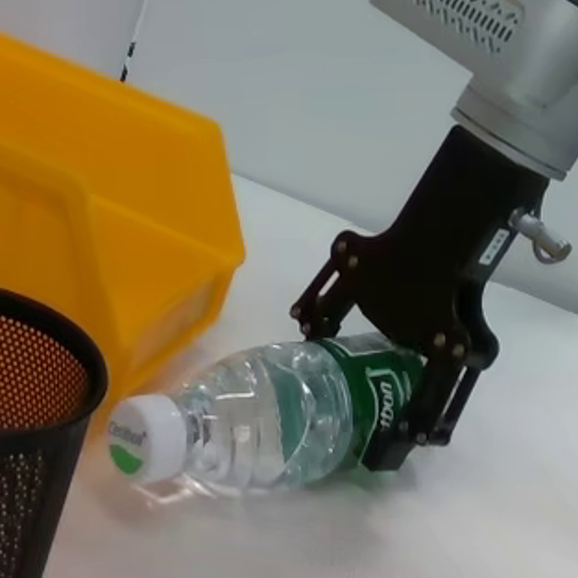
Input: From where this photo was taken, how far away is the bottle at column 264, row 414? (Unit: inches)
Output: about 17.5 in
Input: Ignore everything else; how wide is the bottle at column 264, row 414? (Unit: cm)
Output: about 5.6 cm
